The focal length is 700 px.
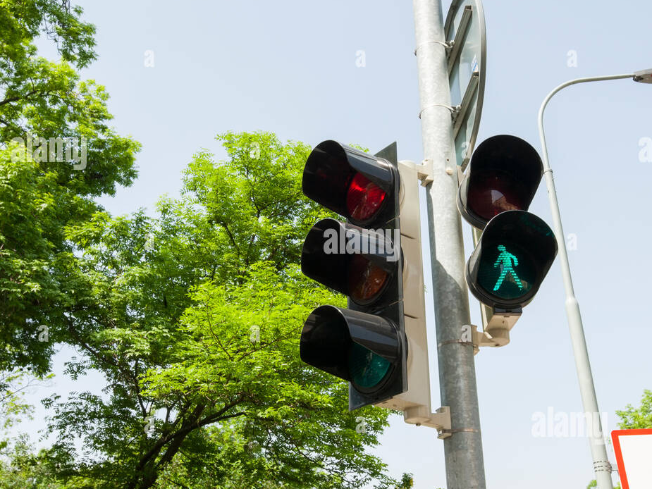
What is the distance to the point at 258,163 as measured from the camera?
24.3 metres

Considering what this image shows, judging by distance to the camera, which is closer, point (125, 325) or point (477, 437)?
point (477, 437)

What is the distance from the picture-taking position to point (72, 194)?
22.3 m

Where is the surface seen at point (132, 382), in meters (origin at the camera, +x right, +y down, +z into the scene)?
(-5.46, 3.93, 20.01)

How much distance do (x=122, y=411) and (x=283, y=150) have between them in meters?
10.1

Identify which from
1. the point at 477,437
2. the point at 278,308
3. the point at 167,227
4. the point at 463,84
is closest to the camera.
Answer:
the point at 477,437

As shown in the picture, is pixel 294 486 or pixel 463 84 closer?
pixel 463 84

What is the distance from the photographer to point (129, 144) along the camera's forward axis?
79.5 ft

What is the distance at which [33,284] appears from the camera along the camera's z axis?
16545 mm

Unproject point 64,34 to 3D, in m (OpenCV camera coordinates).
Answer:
(-8.49, -6.83, 23.62)

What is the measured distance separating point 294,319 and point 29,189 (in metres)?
7.32

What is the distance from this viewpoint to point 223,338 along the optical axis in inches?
695

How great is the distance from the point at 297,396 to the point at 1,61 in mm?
14512

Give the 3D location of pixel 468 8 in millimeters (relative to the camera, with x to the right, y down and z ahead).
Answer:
(783, -1296, 3870)

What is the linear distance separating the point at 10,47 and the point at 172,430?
12205 mm

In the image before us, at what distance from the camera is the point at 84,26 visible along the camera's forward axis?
24.0m

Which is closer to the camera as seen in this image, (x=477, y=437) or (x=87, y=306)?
(x=477, y=437)

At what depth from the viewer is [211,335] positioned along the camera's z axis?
17805mm

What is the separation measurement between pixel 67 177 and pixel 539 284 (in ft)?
72.7

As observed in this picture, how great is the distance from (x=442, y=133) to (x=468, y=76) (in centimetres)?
38

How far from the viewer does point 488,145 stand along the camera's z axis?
3401 mm

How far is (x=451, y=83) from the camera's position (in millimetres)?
4017

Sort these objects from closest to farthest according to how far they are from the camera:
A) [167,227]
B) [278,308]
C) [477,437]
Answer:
1. [477,437]
2. [278,308]
3. [167,227]
